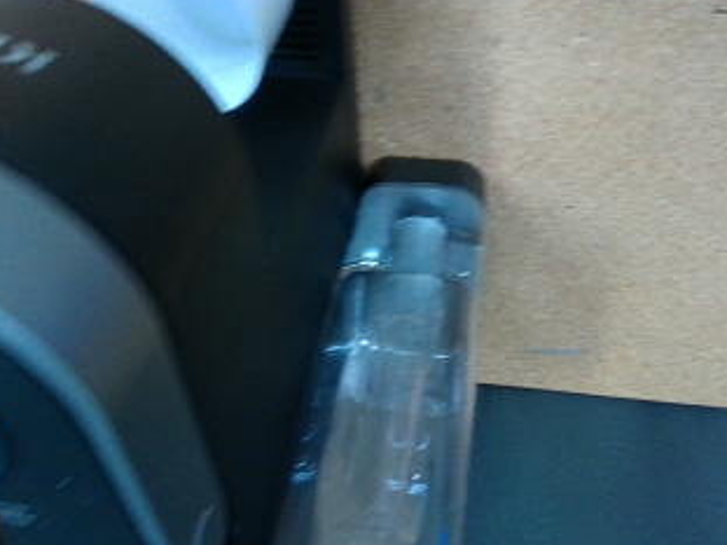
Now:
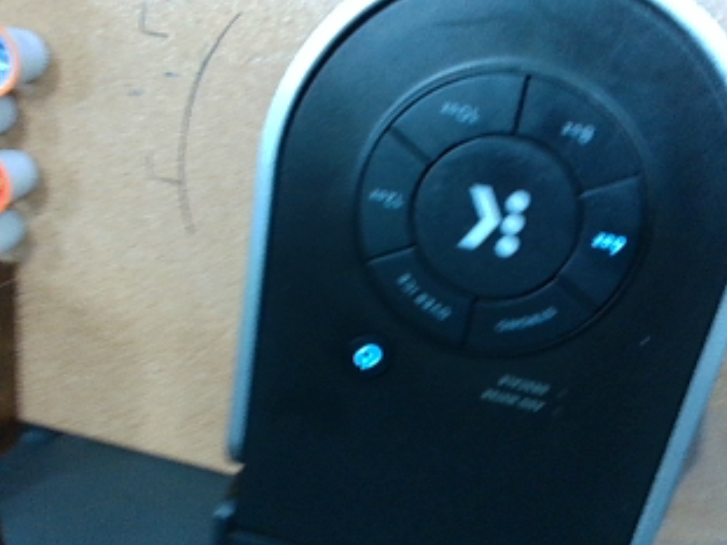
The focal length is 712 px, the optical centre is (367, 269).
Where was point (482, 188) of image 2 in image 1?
out of view
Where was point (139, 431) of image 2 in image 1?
hidden
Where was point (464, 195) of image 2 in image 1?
out of view
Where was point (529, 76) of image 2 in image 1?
out of view
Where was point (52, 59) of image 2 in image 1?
out of view
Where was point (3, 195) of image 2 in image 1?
out of view
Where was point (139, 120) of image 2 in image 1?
out of view
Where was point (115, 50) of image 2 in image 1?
out of view
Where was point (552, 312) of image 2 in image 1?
out of view
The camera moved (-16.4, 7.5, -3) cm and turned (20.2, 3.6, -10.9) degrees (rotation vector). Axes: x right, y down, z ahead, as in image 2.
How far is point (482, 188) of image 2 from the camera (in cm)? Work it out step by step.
Same point in image 1: out of view, so can't triangulate
Depth ≈ 16.7 cm
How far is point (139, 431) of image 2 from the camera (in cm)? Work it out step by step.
Same point in image 1: hidden, so can't triangulate
Depth ≈ 59.6 cm
